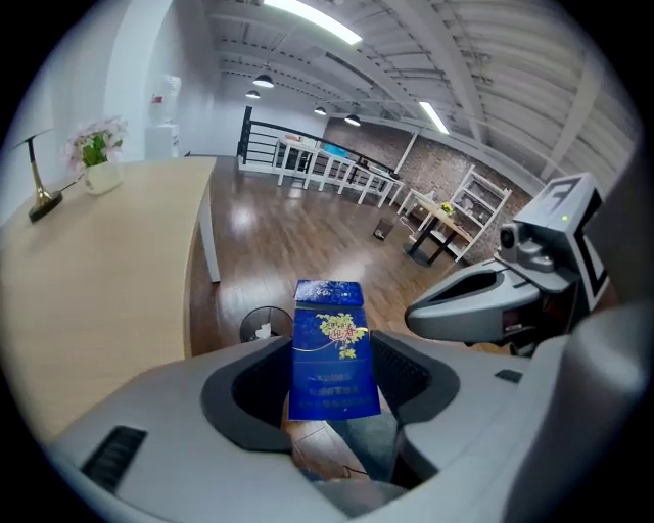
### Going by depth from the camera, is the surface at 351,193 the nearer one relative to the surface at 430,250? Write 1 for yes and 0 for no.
0

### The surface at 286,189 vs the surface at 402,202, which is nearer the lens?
the surface at 286,189

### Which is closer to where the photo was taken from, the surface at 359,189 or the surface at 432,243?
the surface at 432,243

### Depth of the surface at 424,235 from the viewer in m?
2.15 m

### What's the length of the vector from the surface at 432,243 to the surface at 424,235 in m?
1.49 m

